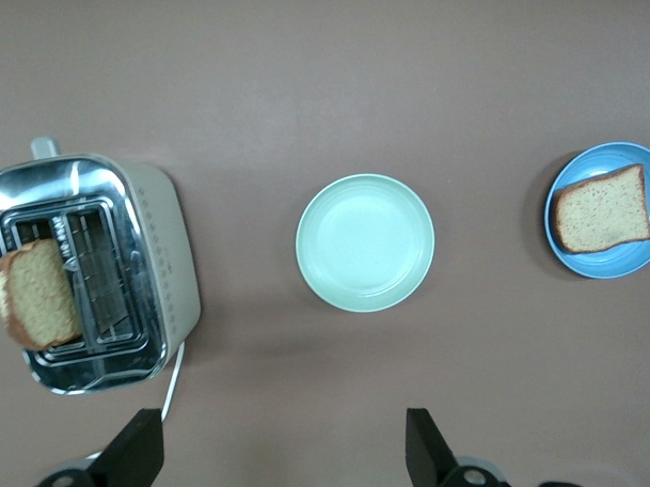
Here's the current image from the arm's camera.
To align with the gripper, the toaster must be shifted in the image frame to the right.
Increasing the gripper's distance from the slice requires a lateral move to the right.
